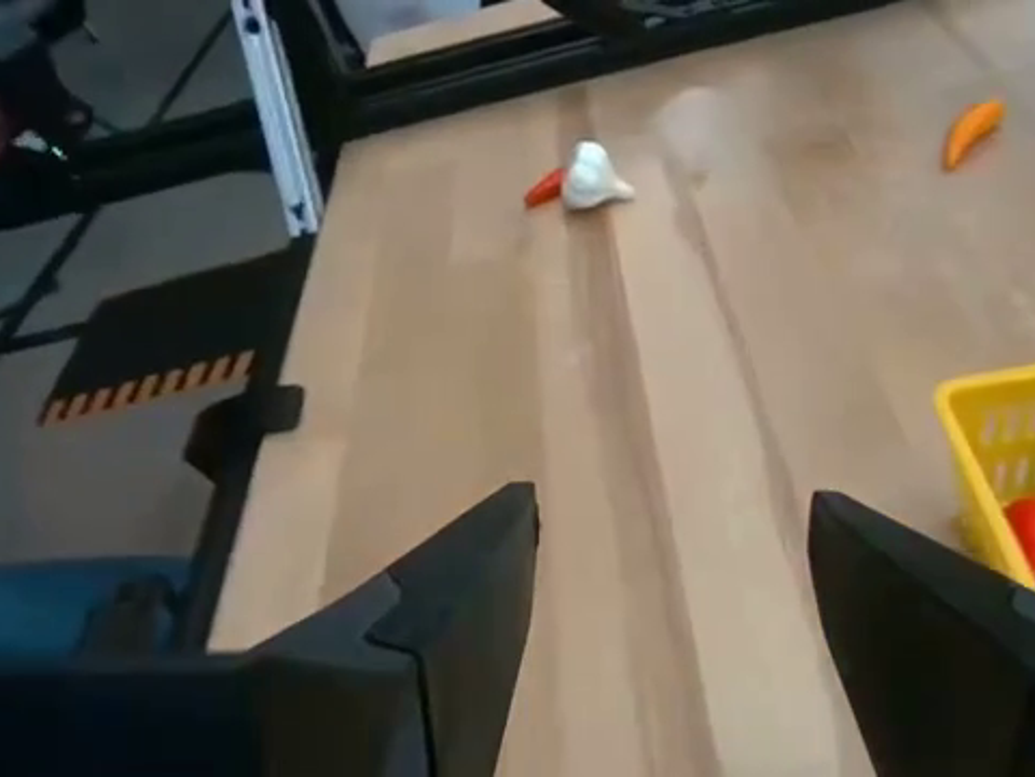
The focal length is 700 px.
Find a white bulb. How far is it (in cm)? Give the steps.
Position in the image: (594, 186)
Edges: (585, 140), (599, 204)
Span in the image = √((599 − 585)² + (204 − 140)²) = 66 px
Physical span ≈ 3.7 cm
Depth = focal length × physical span ÷ span in the image = 700 × 3.7 ÷ 66 = 39.2 cm
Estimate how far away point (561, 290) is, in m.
0.36
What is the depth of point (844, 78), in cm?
43.4
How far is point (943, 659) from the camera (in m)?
0.07
